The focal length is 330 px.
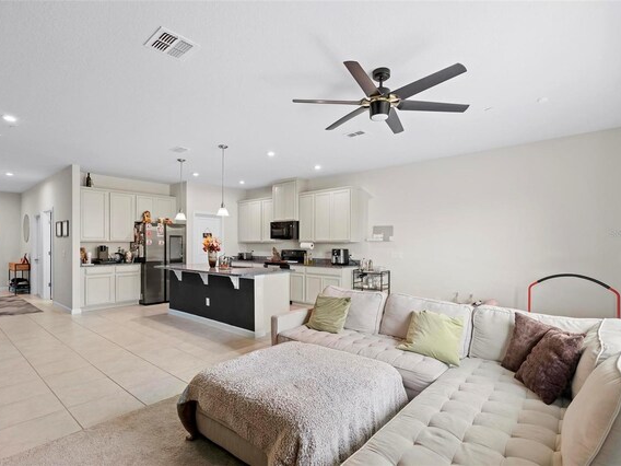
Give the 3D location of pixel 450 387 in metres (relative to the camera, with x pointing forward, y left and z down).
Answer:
(2.23, -0.93, 1.02)

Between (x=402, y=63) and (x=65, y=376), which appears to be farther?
(x=65, y=376)

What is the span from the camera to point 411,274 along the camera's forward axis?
603 cm

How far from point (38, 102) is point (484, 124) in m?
4.87

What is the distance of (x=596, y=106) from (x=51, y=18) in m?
4.88

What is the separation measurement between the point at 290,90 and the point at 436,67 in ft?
4.13

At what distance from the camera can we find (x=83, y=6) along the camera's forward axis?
194 centimetres

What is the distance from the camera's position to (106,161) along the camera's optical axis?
564cm

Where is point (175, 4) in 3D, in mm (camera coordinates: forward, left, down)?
(1954, 807, -1362)

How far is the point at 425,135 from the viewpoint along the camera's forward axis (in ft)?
14.7

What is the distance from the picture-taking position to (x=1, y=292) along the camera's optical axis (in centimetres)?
841

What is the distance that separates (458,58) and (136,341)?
4821 millimetres

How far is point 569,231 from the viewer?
4.58 metres

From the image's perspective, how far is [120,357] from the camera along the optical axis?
382cm

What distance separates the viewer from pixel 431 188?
5.85 metres

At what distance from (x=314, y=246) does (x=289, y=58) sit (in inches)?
203

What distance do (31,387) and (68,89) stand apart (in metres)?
2.79

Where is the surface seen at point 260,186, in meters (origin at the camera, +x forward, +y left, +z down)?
(8.38, 1.27, -1.18)

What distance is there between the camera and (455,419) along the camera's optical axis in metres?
1.81

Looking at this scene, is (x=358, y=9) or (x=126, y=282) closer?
(x=358, y=9)

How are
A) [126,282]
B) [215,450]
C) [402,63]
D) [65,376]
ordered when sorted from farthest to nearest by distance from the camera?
[126,282]
[65,376]
[402,63]
[215,450]

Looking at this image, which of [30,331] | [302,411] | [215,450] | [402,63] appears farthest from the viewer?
[30,331]
